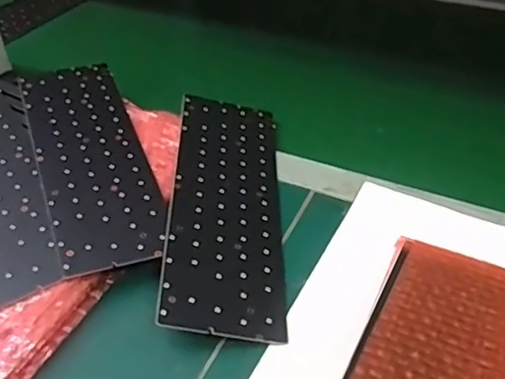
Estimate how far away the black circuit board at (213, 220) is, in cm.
49.7
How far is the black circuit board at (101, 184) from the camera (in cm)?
52.4
